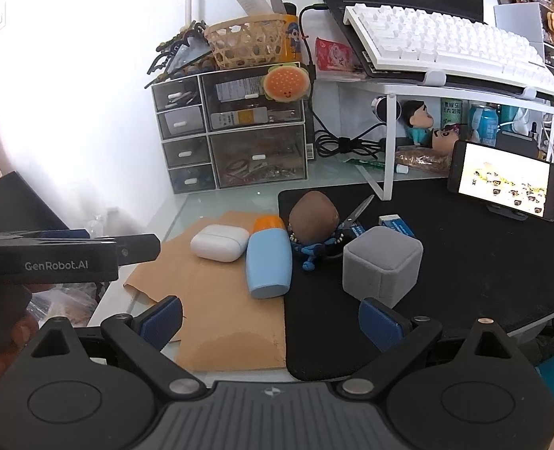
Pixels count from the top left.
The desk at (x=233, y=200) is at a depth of 16.5 inches.
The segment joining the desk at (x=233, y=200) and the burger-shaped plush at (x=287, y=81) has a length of 7.2 inches.
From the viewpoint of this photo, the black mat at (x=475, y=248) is 10.0 inches away.
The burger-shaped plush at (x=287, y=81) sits 13.8 inches from the camera.
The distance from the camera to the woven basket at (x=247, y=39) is 12.9 inches.
